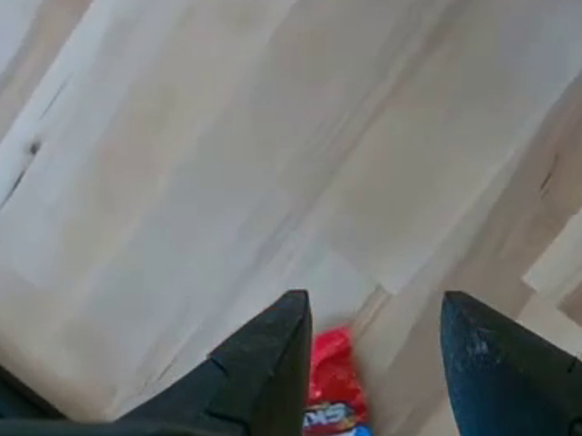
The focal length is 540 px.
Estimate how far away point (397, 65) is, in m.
0.27
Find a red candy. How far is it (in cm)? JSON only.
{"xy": [334, 413], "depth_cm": 27.4}
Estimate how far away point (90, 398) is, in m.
0.31
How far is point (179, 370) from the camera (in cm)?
30.0
